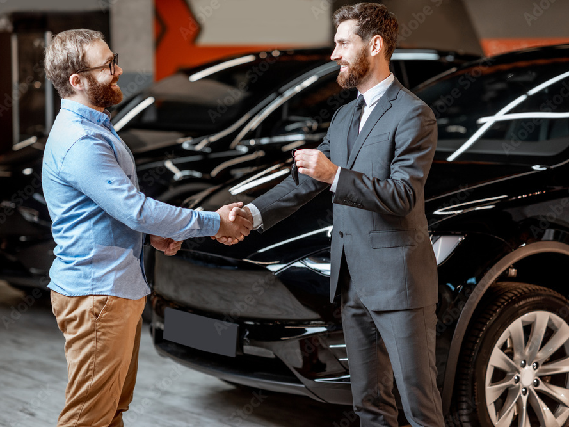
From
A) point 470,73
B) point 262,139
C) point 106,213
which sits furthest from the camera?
point 262,139

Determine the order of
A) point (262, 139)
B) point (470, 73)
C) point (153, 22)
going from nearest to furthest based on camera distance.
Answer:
point (470, 73), point (262, 139), point (153, 22)

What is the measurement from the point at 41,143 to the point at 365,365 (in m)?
3.20

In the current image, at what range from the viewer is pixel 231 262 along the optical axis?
8.40ft

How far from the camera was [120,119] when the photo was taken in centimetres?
485

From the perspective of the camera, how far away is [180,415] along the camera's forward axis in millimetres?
2971

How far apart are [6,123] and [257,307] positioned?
20.0 ft

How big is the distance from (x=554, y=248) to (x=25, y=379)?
8.28ft

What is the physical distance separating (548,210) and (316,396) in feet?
3.55

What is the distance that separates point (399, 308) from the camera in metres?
1.99

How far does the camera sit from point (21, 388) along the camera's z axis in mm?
3283

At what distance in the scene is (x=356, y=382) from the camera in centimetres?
218

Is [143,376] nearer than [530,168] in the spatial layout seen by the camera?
No

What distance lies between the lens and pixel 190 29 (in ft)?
28.0

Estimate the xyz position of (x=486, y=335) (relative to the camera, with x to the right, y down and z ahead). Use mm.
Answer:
(692, 416, 2360)

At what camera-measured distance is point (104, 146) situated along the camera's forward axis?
192cm

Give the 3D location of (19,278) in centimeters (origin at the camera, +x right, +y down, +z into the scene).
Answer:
(-155, 38, 401)

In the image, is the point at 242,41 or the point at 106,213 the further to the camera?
the point at 242,41

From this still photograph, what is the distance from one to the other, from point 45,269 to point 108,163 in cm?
227

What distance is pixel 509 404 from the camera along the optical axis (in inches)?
96.9

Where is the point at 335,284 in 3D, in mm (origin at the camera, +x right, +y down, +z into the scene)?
(159, 223, 2161)

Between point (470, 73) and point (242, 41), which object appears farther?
point (242, 41)

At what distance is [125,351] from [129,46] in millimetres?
6458
